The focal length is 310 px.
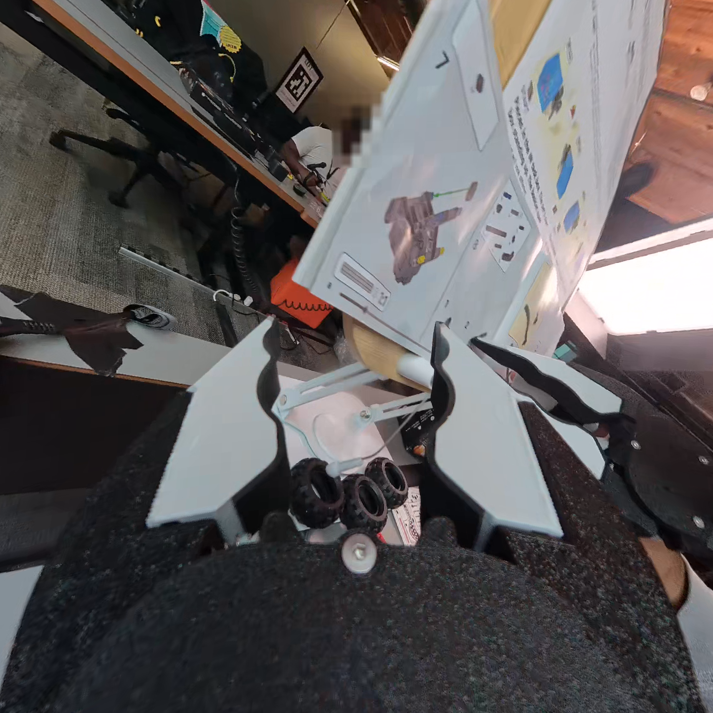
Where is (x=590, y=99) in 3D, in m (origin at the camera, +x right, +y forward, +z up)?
(0.168, 0.219, 0.184)

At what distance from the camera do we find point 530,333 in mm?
306

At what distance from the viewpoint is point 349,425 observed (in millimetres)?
395

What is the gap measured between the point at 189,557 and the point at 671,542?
9.48 inches

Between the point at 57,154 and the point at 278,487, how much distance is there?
7.407ft

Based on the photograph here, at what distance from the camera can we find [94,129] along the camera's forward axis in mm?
1936

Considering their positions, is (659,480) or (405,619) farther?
(659,480)

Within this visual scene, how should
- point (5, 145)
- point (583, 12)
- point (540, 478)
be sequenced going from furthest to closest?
1. point (5, 145)
2. point (583, 12)
3. point (540, 478)

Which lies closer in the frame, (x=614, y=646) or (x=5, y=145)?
(x=614, y=646)

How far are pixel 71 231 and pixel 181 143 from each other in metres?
0.58

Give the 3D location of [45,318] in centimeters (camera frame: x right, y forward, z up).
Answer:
(-21.3, 21.3, 2.6)

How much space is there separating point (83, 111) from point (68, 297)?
6.096 feet

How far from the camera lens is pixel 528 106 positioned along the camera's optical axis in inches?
6.77

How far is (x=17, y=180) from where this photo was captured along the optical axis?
3.974ft

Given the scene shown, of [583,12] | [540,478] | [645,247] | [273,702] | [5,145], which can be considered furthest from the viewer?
[5,145]

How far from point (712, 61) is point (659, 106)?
0.64 m

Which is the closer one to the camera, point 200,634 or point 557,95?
point 200,634

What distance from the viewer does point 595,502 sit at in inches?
2.51

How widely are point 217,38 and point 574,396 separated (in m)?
2.42

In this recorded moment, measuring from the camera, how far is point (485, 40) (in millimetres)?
128

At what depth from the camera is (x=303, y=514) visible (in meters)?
0.24

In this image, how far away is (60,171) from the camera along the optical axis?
4.691ft

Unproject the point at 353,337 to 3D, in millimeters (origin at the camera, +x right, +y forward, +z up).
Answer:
(-1, 160, 10)
